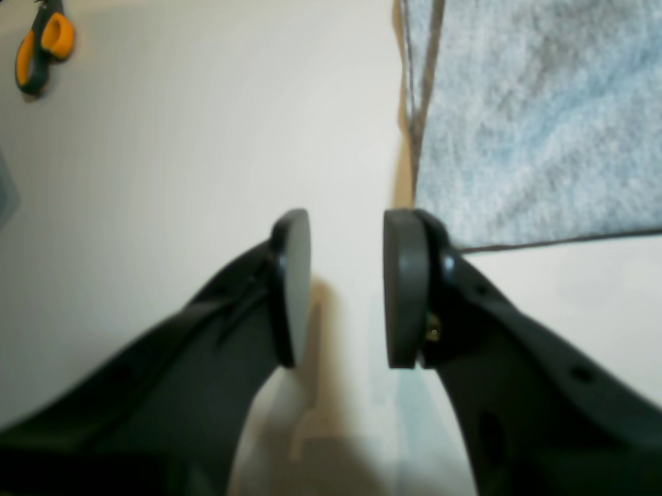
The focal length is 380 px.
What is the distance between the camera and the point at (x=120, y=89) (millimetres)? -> The depth is 299 mm.
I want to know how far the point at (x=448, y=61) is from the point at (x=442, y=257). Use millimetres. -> approx 130 mm
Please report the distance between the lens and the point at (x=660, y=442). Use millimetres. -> 42 mm from the camera.
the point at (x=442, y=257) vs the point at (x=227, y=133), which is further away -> The point at (x=227, y=133) is more distant.
